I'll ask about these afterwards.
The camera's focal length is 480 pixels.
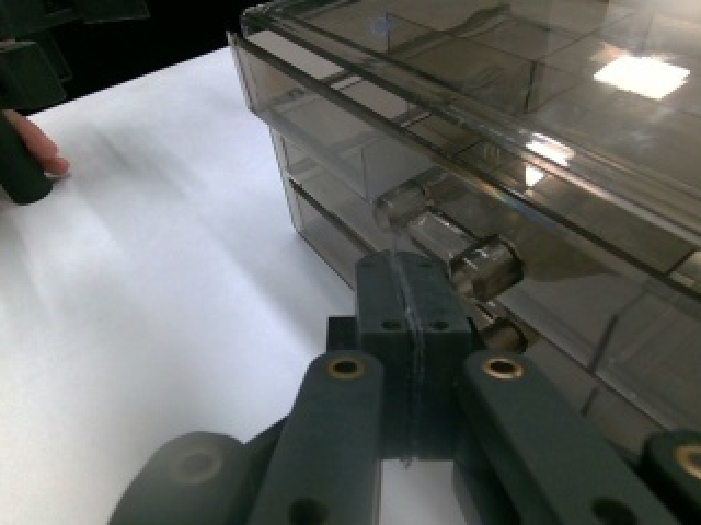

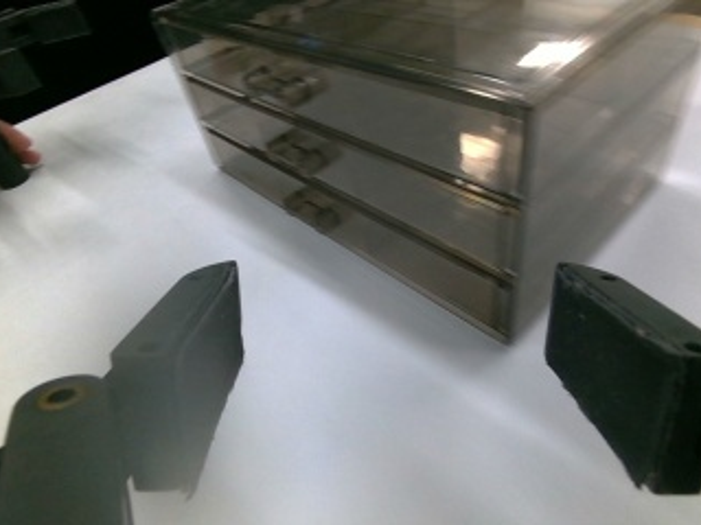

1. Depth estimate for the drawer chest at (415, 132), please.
Approximately 158mm
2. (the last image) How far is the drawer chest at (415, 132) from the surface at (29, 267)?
Approximately 260mm
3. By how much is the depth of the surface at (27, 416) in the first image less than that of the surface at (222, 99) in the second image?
72mm
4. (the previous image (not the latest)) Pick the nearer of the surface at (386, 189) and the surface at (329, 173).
The surface at (386, 189)
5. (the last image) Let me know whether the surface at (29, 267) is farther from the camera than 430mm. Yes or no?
No
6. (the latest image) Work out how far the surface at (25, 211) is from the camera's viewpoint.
Approximately 343mm
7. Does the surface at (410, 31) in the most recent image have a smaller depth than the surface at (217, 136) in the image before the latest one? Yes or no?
Yes
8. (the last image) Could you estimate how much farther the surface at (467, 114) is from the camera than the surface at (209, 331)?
Approximately 57mm
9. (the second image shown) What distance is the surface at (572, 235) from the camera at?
Approximately 183mm
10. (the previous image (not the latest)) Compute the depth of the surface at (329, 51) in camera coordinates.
Approximately 114mm
